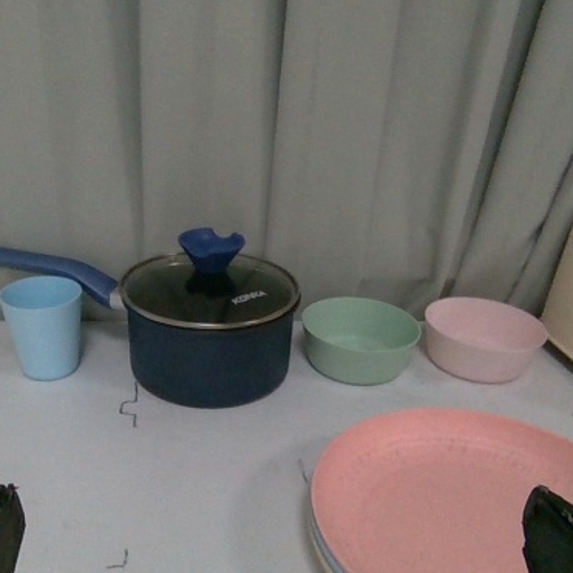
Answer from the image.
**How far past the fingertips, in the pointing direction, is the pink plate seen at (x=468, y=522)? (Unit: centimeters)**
23.9

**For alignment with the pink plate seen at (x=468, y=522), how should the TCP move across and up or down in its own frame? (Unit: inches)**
right: 7.0, down: 9.6

